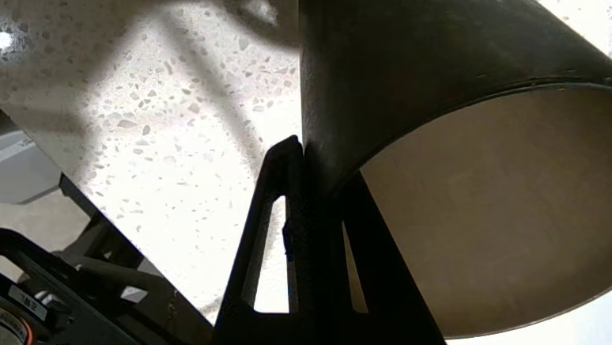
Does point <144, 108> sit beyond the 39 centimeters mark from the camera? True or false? false
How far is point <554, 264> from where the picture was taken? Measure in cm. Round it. 15
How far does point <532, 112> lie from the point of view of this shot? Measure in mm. 159
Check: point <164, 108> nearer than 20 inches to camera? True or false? true
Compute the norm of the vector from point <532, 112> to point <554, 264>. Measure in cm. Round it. 4
